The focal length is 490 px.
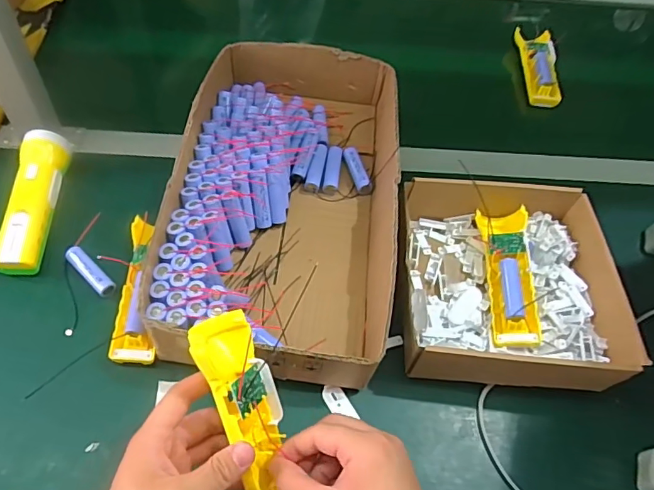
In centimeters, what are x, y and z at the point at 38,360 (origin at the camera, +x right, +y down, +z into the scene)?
(-28.1, 11.2, 44.8)

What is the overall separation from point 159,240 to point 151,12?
2.287 feet

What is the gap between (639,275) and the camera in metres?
0.608

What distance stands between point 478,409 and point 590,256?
0.668ft

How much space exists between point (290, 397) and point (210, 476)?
18.2 centimetres

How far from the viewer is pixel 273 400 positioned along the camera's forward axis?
33.9 cm

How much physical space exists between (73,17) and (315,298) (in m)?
0.728

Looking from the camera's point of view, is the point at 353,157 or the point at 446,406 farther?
the point at 353,157

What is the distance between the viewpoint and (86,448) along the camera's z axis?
41.0 cm

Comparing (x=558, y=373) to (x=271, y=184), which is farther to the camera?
(x=271, y=184)

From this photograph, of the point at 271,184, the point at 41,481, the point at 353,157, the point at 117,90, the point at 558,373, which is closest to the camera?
the point at 41,481

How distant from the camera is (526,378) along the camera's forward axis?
48.0cm

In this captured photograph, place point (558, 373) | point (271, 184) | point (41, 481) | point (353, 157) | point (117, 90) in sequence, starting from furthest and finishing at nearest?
1. point (117, 90)
2. point (353, 157)
3. point (271, 184)
4. point (558, 373)
5. point (41, 481)

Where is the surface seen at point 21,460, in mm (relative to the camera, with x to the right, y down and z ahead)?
(-267, 189, 396)

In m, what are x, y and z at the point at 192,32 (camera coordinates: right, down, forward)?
(-0.282, -0.438, 1.026)

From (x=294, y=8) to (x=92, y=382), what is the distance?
915 mm

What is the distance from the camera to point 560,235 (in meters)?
0.563

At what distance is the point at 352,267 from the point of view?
0.546 meters

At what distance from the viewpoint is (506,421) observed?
1.571ft

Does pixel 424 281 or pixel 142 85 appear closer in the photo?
pixel 424 281

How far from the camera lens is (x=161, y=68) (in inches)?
40.76

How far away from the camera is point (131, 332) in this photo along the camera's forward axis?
17.66 inches

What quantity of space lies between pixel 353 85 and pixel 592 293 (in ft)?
1.261
